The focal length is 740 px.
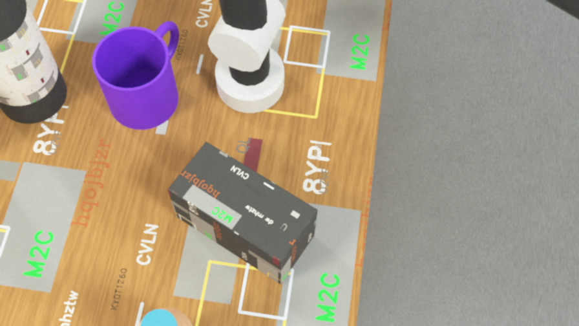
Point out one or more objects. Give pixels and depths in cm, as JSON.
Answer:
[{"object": "box", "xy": [243, 211], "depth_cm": 70.1}, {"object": "mug", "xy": [137, 68], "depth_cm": 84.4}]

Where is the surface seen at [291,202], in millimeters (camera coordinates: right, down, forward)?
(2, 38, 706)

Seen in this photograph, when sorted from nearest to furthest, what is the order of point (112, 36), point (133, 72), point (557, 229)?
1. point (112, 36)
2. point (133, 72)
3. point (557, 229)

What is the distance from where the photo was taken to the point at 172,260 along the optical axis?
756 millimetres

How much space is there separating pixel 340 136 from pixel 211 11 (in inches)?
8.92

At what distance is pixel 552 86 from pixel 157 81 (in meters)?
1.07

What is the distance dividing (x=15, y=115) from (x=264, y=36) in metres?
0.29

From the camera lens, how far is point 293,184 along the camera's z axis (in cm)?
79.5

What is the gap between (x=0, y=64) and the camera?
0.72 meters

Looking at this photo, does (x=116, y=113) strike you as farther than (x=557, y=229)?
No

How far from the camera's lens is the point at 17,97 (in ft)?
2.53

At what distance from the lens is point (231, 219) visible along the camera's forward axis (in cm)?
69.8

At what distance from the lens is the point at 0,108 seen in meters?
0.83

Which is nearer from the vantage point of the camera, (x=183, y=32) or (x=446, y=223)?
(x=183, y=32)

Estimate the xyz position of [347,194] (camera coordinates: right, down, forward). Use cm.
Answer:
(6.2, 3.4, 79.1)

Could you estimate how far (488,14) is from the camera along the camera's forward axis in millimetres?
1641

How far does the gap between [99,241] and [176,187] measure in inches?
4.62

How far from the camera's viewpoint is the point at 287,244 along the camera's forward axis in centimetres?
68.8
